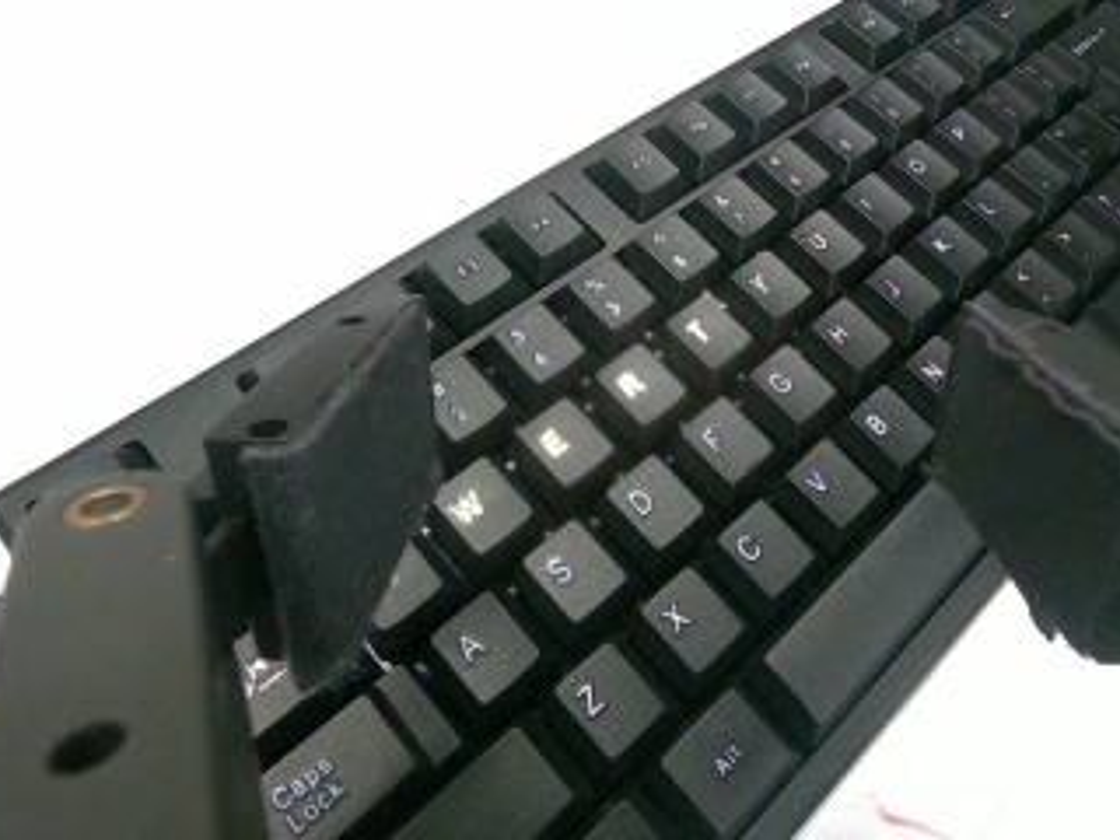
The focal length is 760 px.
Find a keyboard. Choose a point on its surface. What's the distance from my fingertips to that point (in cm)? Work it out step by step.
Where the fingertips would meet: at (671, 387), depth: about 10.8 cm
Keyboard: at (684, 439), depth: about 14.1 cm
Ahead = object depth - fingertip depth = 14.1 - 10.8 = 3.3 cm
Right of the fingertips: about 0.4 cm
Down from the fingertips: about 0.8 cm
Distance = sqrt(ahead^2 + right^2 + down^2) = sqrt(3.3^2 + 0.4^2 + 0.8^2) = 3.4 cm
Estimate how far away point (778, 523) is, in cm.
13.7
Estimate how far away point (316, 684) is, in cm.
8.1
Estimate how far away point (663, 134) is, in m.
0.176
